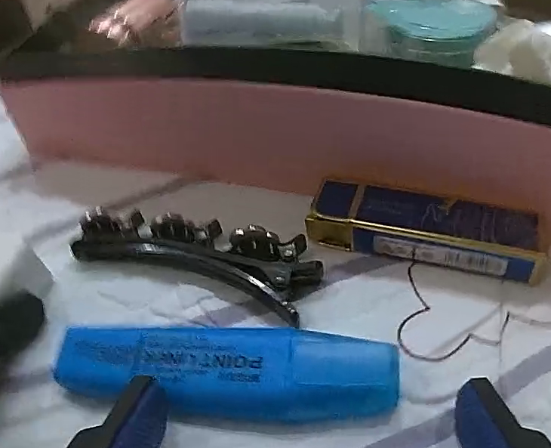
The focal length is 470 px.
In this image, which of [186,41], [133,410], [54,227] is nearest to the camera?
[133,410]

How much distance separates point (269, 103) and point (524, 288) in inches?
4.05

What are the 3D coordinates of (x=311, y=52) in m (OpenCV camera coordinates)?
(0.010, -0.052, 0.135)

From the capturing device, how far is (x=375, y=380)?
0.109 m

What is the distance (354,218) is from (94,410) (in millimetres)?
101

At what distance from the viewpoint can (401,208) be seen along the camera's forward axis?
0.148 m

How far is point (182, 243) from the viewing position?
0.158 meters

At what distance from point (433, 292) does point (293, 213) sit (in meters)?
0.059

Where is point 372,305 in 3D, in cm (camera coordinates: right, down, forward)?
(3.0, 2.5, 13.9)

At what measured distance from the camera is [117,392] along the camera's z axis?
12.0 cm

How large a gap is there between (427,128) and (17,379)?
0.155 m

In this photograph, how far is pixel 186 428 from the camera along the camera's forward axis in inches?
4.65

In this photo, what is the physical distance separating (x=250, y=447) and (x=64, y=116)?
0.163m

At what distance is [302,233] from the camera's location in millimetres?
160

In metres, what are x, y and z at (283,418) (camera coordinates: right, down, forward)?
(0.002, 0.050, 0.113)

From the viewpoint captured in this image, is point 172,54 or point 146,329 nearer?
point 146,329

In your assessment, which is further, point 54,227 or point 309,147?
point 54,227

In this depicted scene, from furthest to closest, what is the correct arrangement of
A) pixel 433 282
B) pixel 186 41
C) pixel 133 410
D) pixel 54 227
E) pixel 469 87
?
pixel 186 41
pixel 54 227
pixel 433 282
pixel 469 87
pixel 133 410

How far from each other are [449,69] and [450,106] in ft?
0.038

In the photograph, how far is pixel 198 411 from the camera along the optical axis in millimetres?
116

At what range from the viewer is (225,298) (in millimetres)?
148

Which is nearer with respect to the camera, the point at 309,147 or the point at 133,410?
the point at 133,410

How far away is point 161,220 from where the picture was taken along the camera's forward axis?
162mm
